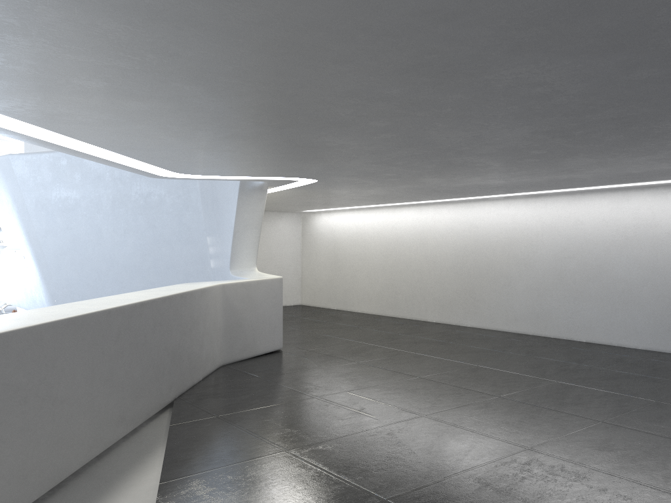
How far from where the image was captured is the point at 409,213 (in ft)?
64.2

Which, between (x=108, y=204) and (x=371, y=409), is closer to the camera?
(x=371, y=409)

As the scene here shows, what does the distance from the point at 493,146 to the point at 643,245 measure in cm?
733

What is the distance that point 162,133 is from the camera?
7.05 m

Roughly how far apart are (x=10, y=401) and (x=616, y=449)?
6.58m

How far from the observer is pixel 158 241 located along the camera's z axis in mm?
18147

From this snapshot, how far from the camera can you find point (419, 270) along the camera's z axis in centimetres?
1928

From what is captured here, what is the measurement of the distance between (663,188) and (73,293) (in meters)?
17.9

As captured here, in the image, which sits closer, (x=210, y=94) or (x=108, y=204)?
(x=210, y=94)

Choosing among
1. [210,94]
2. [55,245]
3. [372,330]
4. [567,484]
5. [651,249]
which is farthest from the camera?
[55,245]

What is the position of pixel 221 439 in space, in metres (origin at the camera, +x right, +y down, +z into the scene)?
(-1.43, 2.36, 7.27)

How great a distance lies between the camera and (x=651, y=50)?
15.0ft

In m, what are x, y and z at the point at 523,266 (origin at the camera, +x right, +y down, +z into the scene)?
(5.25, 0.41, 16.26)

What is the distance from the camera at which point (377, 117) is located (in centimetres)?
664

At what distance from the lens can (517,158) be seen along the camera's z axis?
9675 millimetres

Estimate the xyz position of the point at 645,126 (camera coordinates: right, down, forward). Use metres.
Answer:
(3.84, -1.55, 7.20)

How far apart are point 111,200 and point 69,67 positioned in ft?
50.5

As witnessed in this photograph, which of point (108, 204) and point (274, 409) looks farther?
point (108, 204)

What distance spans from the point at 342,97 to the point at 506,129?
9.00 feet

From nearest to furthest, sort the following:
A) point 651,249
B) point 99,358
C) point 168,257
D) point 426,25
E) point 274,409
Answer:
point 426,25 → point 99,358 → point 274,409 → point 651,249 → point 168,257

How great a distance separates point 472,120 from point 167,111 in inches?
138

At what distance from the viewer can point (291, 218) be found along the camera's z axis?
945 inches

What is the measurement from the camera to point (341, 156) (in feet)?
31.2
